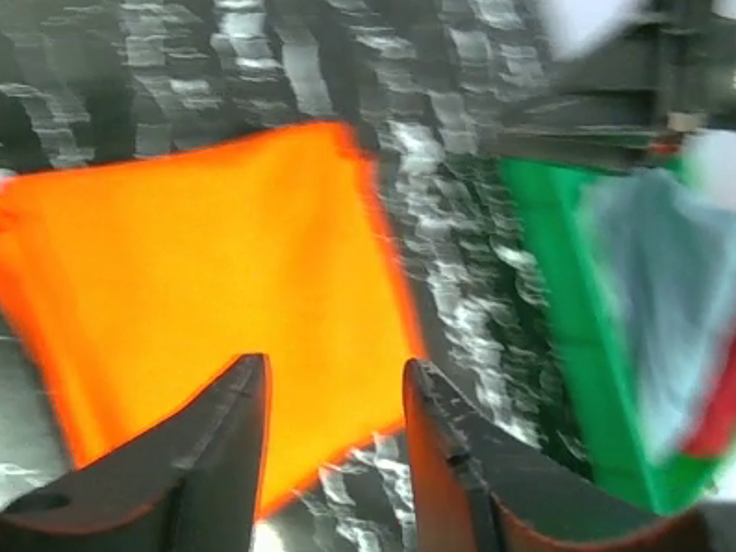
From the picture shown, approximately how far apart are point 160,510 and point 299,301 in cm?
36.2

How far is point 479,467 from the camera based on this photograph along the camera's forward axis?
0.297 ft

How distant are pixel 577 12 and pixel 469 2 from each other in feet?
0.598

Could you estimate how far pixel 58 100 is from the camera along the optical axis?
381 mm

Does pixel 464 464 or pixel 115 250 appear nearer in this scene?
pixel 464 464

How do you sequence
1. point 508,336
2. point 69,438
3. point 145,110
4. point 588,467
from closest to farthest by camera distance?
1. point 69,438
2. point 145,110
3. point 508,336
4. point 588,467

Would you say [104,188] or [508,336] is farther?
[508,336]

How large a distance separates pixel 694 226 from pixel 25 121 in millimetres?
542

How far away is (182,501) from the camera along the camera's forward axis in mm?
78

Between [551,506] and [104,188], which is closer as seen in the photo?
[551,506]

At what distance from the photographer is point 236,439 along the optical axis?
11.1 cm

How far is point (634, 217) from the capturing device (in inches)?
27.43

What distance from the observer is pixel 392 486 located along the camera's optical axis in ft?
1.647

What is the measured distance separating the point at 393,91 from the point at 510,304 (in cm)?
20.6

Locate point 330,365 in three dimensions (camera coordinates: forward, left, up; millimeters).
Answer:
(442, 23, -55)

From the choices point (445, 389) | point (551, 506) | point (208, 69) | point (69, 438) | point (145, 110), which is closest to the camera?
point (551, 506)

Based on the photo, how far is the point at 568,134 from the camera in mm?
373

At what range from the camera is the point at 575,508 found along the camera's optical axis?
77 millimetres

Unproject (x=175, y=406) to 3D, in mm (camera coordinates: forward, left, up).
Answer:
(371, 100, -68)

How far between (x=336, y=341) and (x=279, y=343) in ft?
0.144

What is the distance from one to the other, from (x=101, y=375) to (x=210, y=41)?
22.4 cm

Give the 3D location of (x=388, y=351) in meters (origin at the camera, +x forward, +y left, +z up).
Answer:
(0.480, -0.013, -0.050)

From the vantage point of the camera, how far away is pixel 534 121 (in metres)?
0.376
